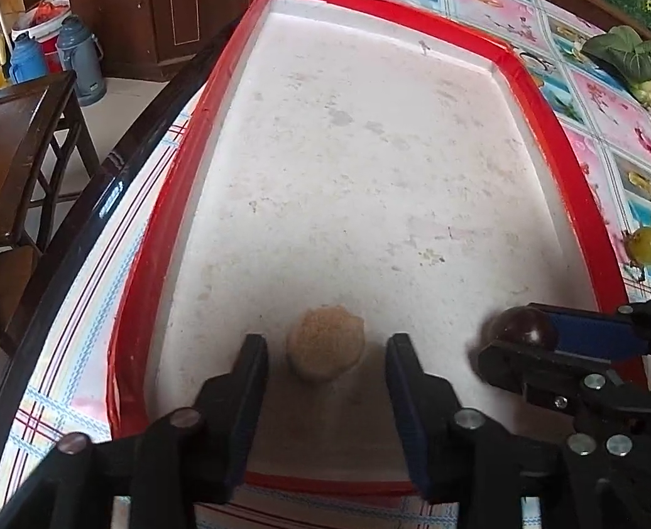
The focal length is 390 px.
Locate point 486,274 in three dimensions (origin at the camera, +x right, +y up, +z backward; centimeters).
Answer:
(7.3, -0.5, -16.6)

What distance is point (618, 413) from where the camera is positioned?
7.5cm

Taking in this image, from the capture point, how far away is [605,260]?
0.518 feet

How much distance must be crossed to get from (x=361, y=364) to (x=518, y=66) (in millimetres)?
251

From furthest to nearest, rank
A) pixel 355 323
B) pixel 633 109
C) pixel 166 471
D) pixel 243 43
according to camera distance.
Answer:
pixel 633 109 → pixel 243 43 → pixel 355 323 → pixel 166 471

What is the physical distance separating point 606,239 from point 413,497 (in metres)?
0.153

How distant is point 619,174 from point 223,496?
1.092ft

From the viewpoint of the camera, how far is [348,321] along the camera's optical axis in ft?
0.380

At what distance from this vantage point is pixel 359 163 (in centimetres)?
18.6

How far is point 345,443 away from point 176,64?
5.078 feet

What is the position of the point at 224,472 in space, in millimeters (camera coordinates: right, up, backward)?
(-20, -42, -68)

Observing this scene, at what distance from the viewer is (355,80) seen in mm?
221

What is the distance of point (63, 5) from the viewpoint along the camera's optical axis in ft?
3.310

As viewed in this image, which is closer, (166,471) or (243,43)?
(166,471)

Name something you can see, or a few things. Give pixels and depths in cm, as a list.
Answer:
- leafy green vegetable (629, 53): 31.9 cm
- rough brown fruit (325, 342): 11.2 cm
- dark purple round fruit (519, 329): 12.9 cm
- green fruit (645, 244): 18.3 cm

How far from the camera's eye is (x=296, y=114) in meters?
0.196

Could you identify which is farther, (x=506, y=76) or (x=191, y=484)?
(x=506, y=76)

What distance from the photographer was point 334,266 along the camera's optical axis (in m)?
0.155
